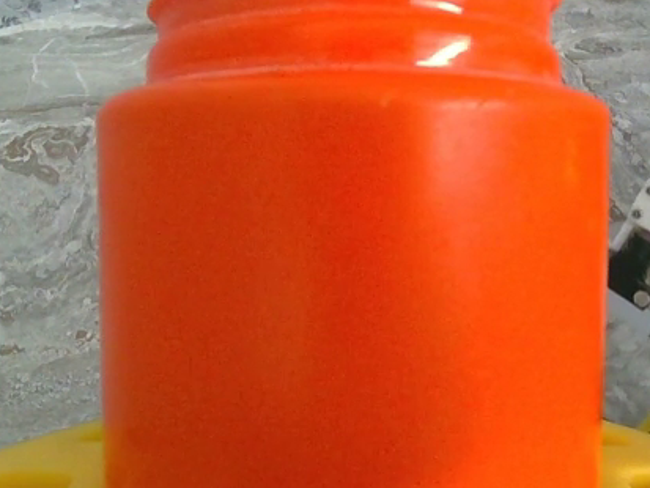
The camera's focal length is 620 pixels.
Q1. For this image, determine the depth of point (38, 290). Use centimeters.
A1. 33 cm

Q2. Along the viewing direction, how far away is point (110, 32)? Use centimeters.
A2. 45 cm

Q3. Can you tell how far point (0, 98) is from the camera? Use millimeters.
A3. 408 mm

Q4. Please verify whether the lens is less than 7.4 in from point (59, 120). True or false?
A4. false

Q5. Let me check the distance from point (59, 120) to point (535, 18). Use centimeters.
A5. 40 cm

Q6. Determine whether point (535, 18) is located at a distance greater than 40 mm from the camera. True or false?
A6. true

